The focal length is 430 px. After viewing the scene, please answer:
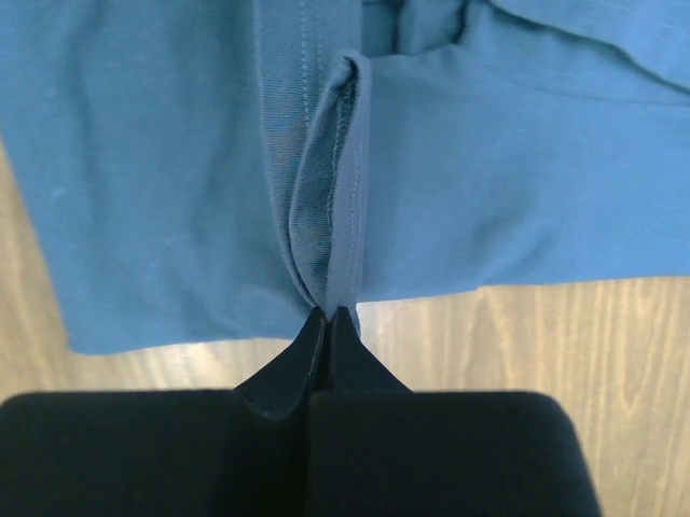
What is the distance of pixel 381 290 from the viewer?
21.0cm

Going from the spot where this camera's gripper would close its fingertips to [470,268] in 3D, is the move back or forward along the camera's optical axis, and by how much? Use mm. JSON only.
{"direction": "forward", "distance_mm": 58}

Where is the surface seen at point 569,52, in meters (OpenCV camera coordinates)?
(0.097, -0.091, 0.184)

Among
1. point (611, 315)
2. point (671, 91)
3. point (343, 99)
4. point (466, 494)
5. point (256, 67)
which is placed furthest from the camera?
point (611, 315)

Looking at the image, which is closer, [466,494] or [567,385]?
[466,494]

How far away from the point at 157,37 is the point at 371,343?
174 mm

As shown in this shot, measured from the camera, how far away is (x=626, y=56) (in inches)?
7.36

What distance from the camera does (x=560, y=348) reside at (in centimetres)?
24.5

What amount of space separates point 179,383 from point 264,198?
4.39 inches

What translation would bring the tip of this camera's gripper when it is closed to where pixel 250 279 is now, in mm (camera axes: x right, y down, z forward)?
(-42, -11, 58)

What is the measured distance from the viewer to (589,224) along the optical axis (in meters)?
0.21

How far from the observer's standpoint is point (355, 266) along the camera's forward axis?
15.2cm

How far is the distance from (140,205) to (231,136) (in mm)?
53

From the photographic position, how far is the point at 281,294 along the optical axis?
208 millimetres

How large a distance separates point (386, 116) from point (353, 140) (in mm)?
58

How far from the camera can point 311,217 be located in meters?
0.15

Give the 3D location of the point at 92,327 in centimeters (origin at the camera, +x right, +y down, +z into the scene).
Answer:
(-12.8, 3.3, 21.1)

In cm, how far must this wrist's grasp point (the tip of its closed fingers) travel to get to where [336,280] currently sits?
1.3

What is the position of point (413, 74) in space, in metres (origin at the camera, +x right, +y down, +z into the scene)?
(0.028, -0.080, 0.181)

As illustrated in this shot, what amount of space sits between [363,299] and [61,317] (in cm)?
15.0

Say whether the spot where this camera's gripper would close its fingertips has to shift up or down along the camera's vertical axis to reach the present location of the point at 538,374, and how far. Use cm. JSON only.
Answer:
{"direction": "down", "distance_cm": 4.7}

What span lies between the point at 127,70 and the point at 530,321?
9.23 inches

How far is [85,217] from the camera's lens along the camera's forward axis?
19.5cm

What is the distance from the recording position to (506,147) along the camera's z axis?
197mm

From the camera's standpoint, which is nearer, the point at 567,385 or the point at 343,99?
the point at 343,99

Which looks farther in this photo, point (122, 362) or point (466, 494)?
point (122, 362)

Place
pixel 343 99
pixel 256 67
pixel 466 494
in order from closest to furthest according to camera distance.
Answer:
pixel 466 494, pixel 343 99, pixel 256 67
